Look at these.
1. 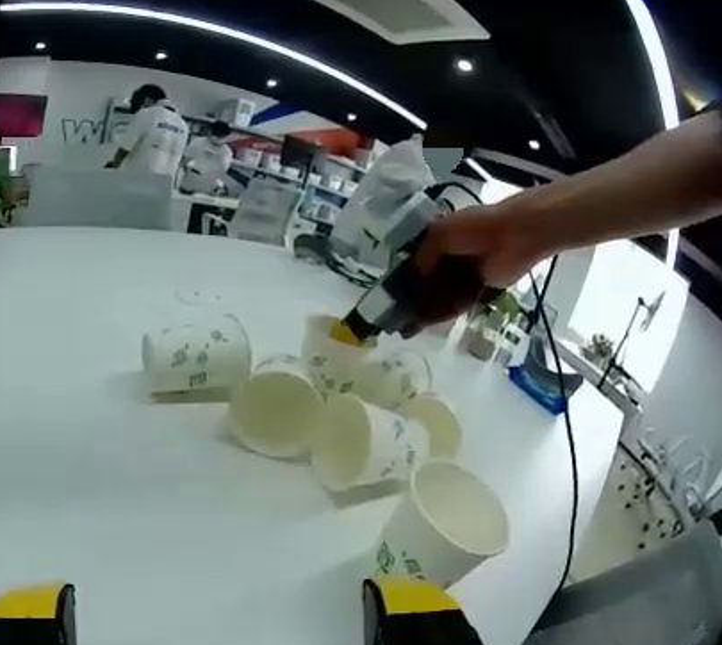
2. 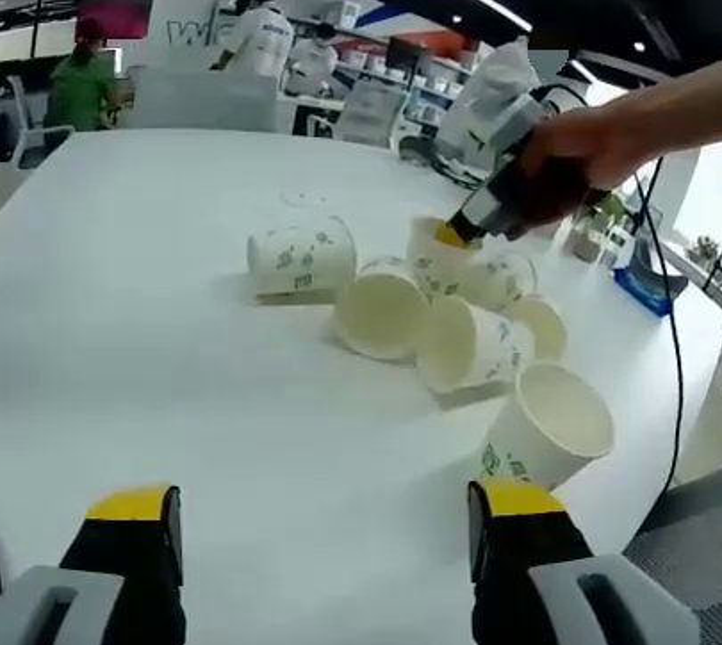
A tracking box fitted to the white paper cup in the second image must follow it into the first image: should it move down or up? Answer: down
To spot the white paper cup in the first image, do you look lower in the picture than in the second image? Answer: yes
